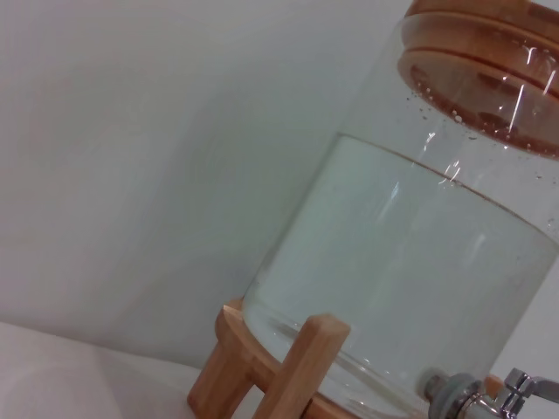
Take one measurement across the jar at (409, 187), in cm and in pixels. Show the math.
Physical size ≈ 13.3 cm
Edges: (333, 144), (549, 266)
Size in the image = √((549 - 333)² + (266 - 144)²) = 248 px
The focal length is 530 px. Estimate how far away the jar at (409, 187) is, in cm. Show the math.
Distance from the camera = focal length × physical size / size in the image = 530 × 13.3 / 248 = 28.4 cm
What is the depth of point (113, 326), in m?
0.450
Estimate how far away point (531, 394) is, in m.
0.264
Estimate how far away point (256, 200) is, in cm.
46.3
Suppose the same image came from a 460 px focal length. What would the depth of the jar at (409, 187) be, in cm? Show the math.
Distance from the camera = focal length × physical size / size in the image = 460 × 13.3 / 248 = 24.7 cm
